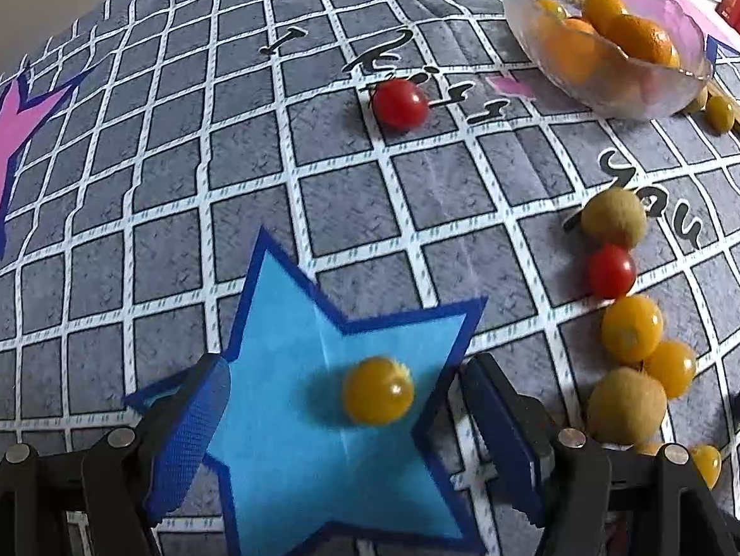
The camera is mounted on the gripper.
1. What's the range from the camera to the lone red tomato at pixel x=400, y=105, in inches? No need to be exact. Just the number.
6
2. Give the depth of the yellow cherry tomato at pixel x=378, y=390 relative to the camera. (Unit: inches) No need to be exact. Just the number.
4
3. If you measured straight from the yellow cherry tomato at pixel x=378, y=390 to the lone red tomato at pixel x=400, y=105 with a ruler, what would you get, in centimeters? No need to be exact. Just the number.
11
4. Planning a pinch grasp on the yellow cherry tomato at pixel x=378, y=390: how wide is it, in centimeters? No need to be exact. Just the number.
2
